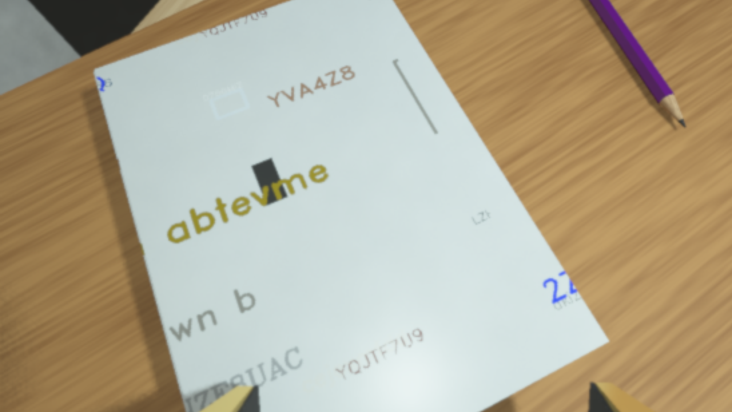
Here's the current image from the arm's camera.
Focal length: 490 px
<question>What left-right and up-down translation of the end effector aligns it with the pencil, leaving depth alone?</question>
<answer>right 10 cm and up 13 cm</answer>
<question>fingertips—the book distance?</question>
<answer>roughly 7 cm</answer>
<question>Test item: indicate whether point (250,38) is located left or right of the gripper.</question>
<answer>left</answer>
<question>What advance is still needed to bring the fingertips level with the pencil?</question>
<answer>roughly 13 cm</answer>
